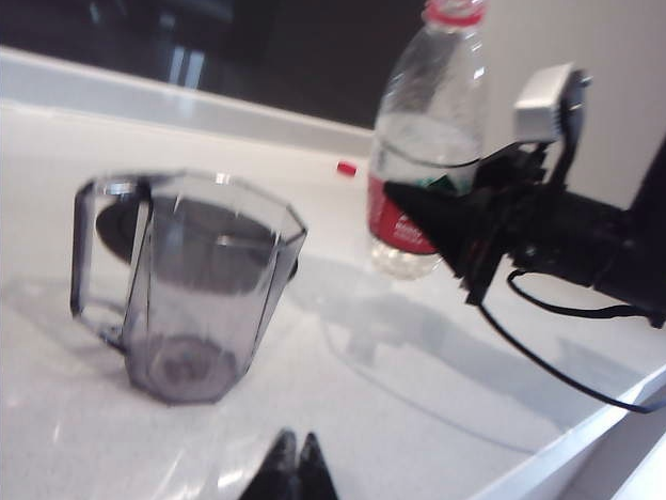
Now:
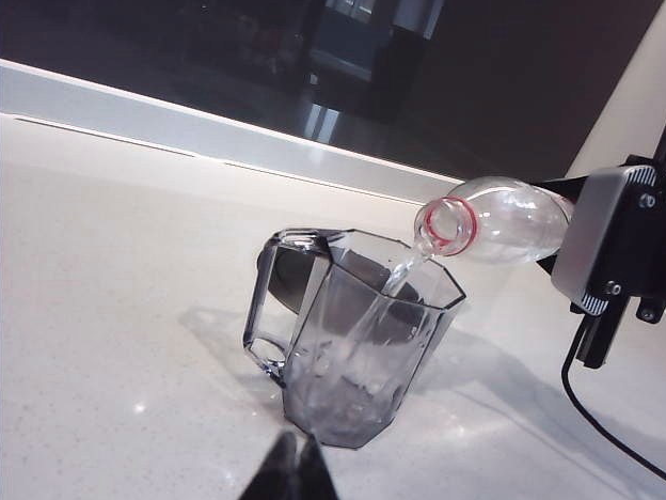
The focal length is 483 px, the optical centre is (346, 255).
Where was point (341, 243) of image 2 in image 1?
[171, 189]
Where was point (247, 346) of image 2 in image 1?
[77, 314]
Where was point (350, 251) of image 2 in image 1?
[185, 198]
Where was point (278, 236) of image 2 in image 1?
[92, 186]
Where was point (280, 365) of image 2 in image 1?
[118, 331]
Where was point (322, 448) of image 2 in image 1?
[176, 408]
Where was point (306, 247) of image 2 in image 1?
[125, 195]
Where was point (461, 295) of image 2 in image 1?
[301, 230]
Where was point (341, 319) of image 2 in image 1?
[175, 272]
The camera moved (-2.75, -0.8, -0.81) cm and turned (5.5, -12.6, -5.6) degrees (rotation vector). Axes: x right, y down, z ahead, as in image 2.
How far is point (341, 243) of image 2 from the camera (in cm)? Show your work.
Same point in image 1: (171, 189)
Lens distortion: small
Corrected for the turn = (171, 189) rotated by (-5.5, 12.6, 5.6) degrees = (289, 227)
Disparity in x = 289 - 341 = -52 px
Pixels from centre = 289 - 346 = -57 px
Depth = (focal length * move right - pixels from centre * move ahead) / disparity = (483 * (-2.75) - (-57) * (-0.81)) / (-52) = (-1328.25 - 46.17) / (-52) = -1374.42 / (-52) = 26.4 cm
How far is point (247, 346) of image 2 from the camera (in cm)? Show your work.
Same point in image 1: (77, 314)
Lens distortion: small
Corrected for the turn = (77, 314) rotated by (-5.5, 12.6, 5.6) degrees = (194, 335)
Disparity in x = 194 - 247 = -53 px
Pixels from centre = 194 - 346 = -152 px
Depth = (focal length * move right - pixels from centre * move ahead) / disparity = (483 * (-2.75) - (-152) * (-0.81)) / (-53) = (-1328.25 - 123.12) / (-53) = -1451.37 / (-53) = 27.4 cm
